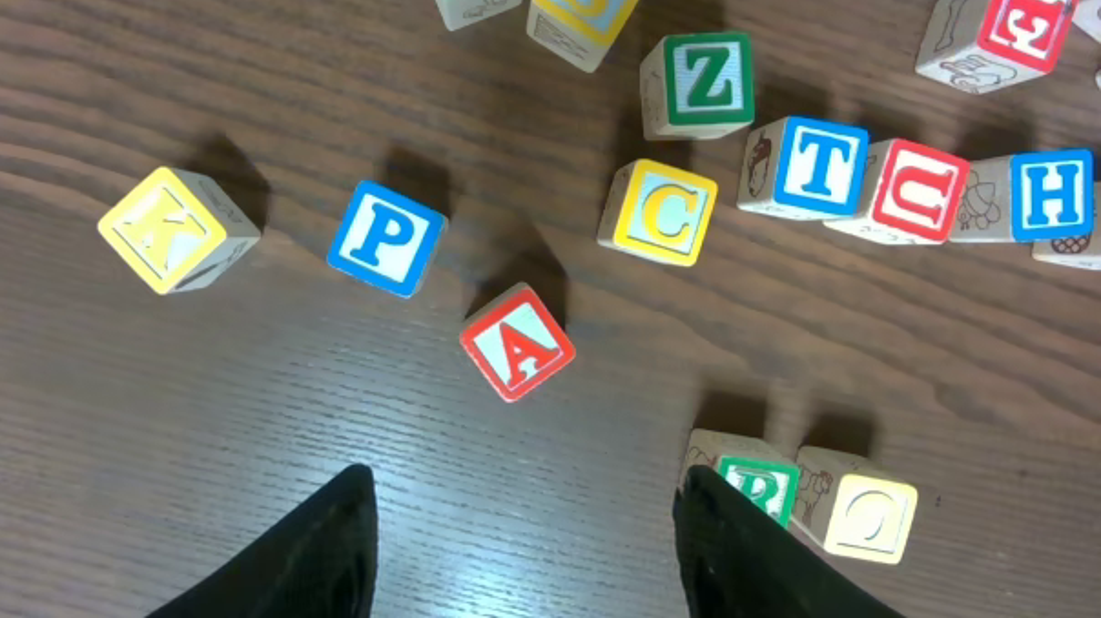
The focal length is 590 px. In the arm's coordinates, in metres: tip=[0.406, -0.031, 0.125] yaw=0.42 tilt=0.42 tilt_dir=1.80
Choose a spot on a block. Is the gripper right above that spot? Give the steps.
Block: at (179, 232)
Going straight down, the gripper lands at: (492, 377)
Error right in the picture ≈ -0.100 m
Error up in the picture ≈ 0.047 m
Picture right, in the arm's axes = (cos(yaw), sin(yaw)) = (cos(0.42), sin(0.42)) = (0.913, 0.408)
Picture up, in the arm's axes = (-sin(yaw), cos(yaw)) = (-0.408, 0.913)
Move = error right · picture right + error up · picture up = -0.100 · (0.913, 0.408) + 0.047 · (-0.408, 0.913) = (-0.110, 0.002) m
New position = tip + move = (0.406, -0.031) + (-0.110, 0.002) = (0.296, -0.029) m
Distance to move = √((-0.110)² + 0.002²) = 0.110 m
Lined up (within 0.02 m)? 0.110 ≥ 0.02, so no
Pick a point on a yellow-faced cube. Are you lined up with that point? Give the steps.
Yellow-faced cube: at (855, 505)
Going straight down, the gripper lands at: (492, 377)
Error right in the picture ≈ 0.130 m
Error up in the picture ≈ -0.046 m
Picture right, in the arm's axes = (cos(yaw), sin(yaw)) = (cos(0.42), sin(0.42)) = (0.913, 0.408)
Picture up, in the arm's axes = (-sin(yaw), cos(yaw)) = (-0.408, 0.913)
Move = error right · picture right + error up · picture up = 0.130 · (0.913, 0.408) + (-0.046) · (-0.408, 0.913) = (0.137, 0.011) m
New position = tip + move = (0.406, -0.031) + (0.137, 0.011) = (0.543, -0.020) m
Distance to move = √(0.137² + 0.011²) = 0.137 m
Lined up (within 0.02 m)? 0.137 ≥ 0.02, so no
